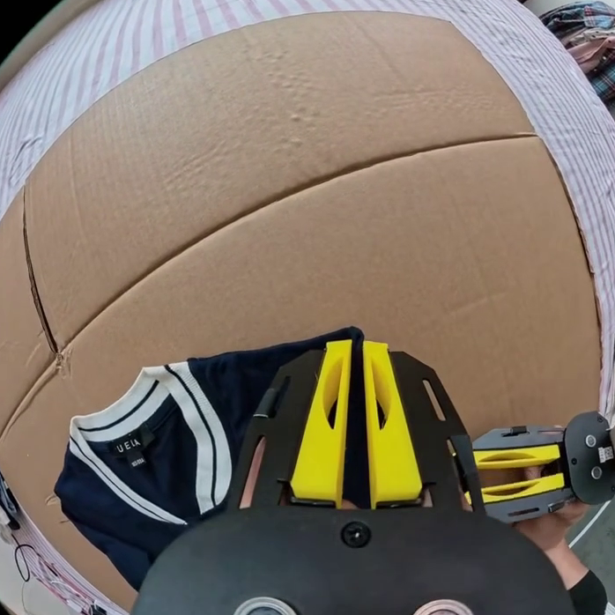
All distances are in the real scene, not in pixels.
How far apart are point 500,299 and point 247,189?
1.025 feet

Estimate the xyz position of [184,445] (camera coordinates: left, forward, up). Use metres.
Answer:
(0.141, 0.229, -0.143)

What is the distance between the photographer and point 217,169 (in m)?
0.231

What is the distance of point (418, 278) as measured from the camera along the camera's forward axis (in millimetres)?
242

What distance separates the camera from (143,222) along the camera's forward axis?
0.231 meters

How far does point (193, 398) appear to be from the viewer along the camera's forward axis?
22.4 cm

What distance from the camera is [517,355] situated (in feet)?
0.808

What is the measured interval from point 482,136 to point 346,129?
0.193 m

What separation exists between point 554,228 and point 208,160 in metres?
0.466

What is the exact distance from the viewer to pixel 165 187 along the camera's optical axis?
9.05 inches

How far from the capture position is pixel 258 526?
0.044 metres

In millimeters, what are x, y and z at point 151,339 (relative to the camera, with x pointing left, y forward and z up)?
(165, 235, -28)

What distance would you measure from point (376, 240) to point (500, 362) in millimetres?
221

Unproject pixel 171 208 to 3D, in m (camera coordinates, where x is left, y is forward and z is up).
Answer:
(0.142, 0.231, 0.104)

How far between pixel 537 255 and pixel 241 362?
397mm

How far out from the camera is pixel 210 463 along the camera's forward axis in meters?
0.228

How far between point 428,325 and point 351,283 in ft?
0.315

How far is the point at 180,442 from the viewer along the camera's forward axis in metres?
0.228
